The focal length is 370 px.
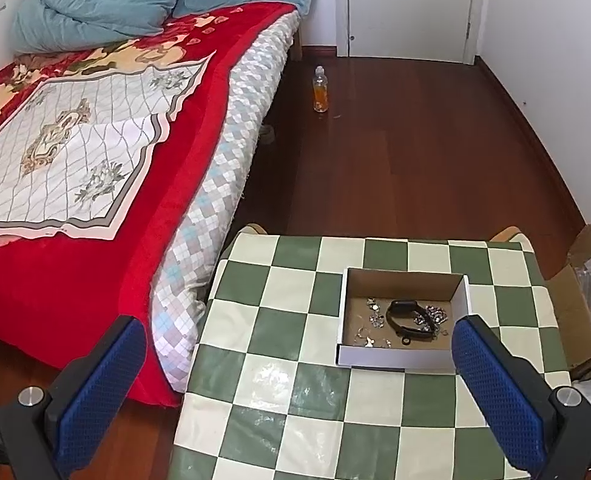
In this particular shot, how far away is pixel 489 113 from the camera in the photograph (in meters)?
1.705

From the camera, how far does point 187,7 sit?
1.636 metres

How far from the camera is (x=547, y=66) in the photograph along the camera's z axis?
1241mm

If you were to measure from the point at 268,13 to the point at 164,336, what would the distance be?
147.7 centimetres

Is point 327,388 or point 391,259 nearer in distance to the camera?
point 327,388

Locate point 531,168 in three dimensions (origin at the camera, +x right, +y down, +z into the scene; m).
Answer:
(1.060, -0.301, 1.403)

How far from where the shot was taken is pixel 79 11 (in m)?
1.362

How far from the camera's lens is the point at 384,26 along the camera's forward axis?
200.0 cm

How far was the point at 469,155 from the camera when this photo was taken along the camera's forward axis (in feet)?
4.845

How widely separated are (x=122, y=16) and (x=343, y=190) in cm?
134.0

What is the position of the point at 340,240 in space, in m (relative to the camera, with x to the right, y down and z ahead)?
(0.079, 0.001, 0.645)

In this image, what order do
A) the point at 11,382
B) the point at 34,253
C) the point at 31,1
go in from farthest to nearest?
1. the point at 31,1
2. the point at 11,382
3. the point at 34,253

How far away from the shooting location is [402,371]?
0.486 meters

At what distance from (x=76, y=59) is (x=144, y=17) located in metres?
0.386

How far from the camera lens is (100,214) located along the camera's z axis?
24.86 inches

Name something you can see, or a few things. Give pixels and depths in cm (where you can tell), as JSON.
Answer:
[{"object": "green-and-cream checkered counter", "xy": [355, 452], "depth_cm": 41.7}, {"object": "black strap-like band", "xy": [407, 317]}, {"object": "shallow white-walled cardboard box", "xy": [401, 358], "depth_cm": 45.9}]

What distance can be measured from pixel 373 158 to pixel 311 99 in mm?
571

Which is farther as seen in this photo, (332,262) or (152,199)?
(152,199)
